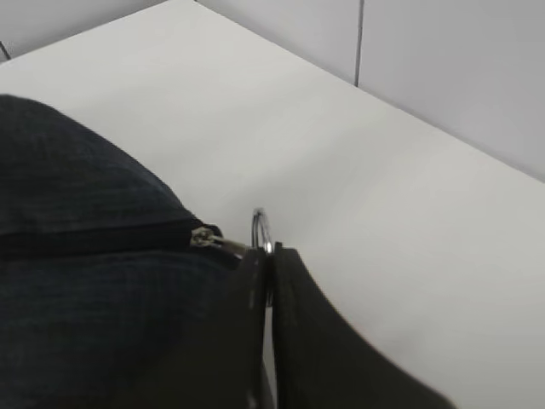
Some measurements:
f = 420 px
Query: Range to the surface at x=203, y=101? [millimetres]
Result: approximately 506 millimetres
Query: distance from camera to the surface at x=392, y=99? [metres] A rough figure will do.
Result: approximately 0.47 metres
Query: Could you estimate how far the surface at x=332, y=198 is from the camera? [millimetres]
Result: approximately 369 millimetres
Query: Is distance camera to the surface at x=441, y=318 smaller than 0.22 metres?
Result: no
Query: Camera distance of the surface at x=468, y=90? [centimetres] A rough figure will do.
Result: approximately 39 centimetres
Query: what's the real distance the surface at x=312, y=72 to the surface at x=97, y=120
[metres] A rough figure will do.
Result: approximately 0.27 metres
